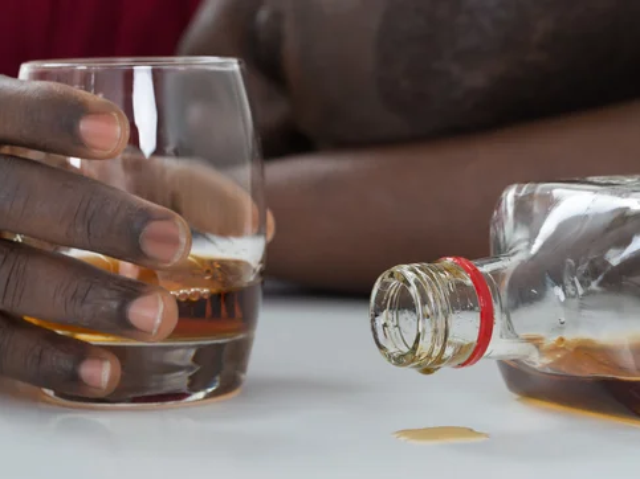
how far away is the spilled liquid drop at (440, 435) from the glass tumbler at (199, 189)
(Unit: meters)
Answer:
0.098m.
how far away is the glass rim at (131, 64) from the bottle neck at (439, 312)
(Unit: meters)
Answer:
0.116m.
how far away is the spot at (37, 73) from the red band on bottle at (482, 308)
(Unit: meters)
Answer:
0.147m.
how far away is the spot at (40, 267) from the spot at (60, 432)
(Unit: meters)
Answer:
0.049m.
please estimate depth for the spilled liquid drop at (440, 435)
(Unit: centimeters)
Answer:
52.6cm.
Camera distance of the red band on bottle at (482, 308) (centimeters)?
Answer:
52.2cm.
